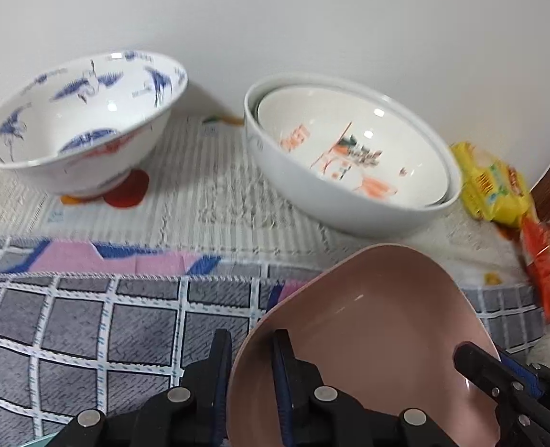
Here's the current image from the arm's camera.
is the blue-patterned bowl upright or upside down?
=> upright
Which one is closer up, the pink square plate at [369, 328] or pixel [442, 228]?
=> The pink square plate at [369, 328] is in front.
Does the grey checked cloth at [39, 337] sit beyond the 25 centimetres mark from the camera? True or false?
=> false
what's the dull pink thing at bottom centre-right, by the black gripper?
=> a plate or shallow dish
Tell me the distance from the viewpoint to the blue-patterned bowl at [82, 123].
=> The depth is 24.0 centimetres.
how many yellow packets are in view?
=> one
Which is nearer to us in this shot, pixel [8, 212] or pixel [401, 303]?
=> Closer: pixel [401, 303]
